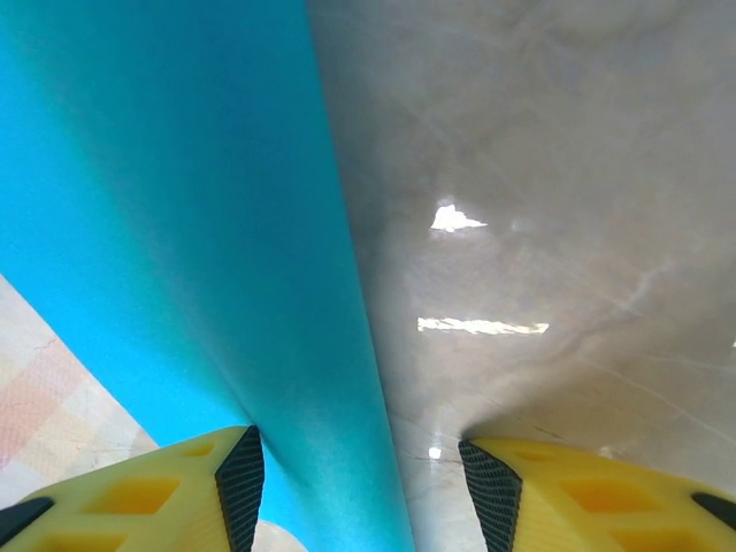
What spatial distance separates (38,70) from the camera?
0.180 ft

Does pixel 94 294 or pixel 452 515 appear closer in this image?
pixel 94 294

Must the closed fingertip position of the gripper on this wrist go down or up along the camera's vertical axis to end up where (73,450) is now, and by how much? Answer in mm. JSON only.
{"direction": "down", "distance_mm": 40}

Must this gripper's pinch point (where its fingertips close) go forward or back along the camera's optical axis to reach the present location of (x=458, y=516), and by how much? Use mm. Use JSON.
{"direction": "forward", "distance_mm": 23}

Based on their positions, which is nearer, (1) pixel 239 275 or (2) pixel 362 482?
(1) pixel 239 275

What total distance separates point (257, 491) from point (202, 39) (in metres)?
0.081

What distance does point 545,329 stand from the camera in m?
0.062

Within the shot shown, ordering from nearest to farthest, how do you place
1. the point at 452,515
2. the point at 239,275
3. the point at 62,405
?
the point at 239,275
the point at 452,515
the point at 62,405

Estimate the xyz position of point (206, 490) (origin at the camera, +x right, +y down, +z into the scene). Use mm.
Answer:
(-23, 31, 66)

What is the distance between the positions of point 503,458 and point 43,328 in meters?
0.114

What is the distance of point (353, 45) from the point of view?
4.4 cm

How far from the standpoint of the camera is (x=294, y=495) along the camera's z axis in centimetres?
11.5

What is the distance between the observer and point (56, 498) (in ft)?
0.209

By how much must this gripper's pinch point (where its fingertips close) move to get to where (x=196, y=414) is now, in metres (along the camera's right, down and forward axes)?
(-0.044, 0.000, 0.022)

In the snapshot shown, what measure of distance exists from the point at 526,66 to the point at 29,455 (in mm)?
289

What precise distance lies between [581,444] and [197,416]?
0.291 ft

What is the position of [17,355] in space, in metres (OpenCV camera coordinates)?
(-0.103, 0.023, 0.134)

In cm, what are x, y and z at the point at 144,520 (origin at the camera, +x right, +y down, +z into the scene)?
(-2.9, 3.2, 5.9)

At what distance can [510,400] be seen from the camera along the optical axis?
75 mm

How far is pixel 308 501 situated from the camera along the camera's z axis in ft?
0.372

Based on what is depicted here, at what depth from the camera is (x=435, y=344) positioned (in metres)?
0.071

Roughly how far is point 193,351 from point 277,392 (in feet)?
0.063

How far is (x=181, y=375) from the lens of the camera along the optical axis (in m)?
0.101

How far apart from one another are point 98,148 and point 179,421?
0.086 metres

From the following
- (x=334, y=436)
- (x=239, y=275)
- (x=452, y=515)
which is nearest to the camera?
(x=239, y=275)

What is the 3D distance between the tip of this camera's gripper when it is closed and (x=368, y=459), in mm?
5

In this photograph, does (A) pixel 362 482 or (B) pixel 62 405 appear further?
(B) pixel 62 405
